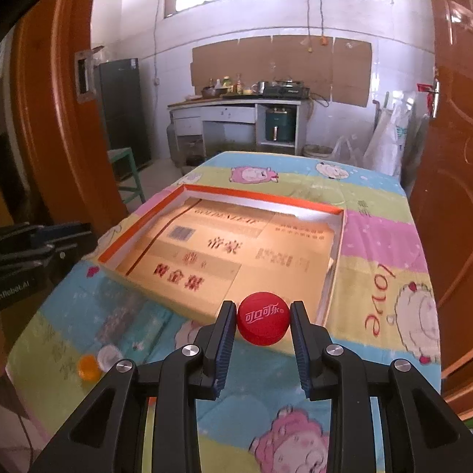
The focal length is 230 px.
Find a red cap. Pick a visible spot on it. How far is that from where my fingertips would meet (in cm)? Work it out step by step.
Where the fingertips would meet: at (266, 311), depth ≈ 12.9 cm
Red cap: at (263, 314), depth ≈ 11.2 cm
Forward = object depth - fingertip depth = 11.2 - 12.9 = -1.7 cm
Right of the fingertips ≈ -0.2 cm
Down from the fingertips ≈ -0.3 cm
Distance = √(forward² + right² + down²) = √((-1.7)² + (-0.2)² + (-0.3)²) = 1.7 cm
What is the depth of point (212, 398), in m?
0.06
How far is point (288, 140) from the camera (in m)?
1.64
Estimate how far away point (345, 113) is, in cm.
162.8
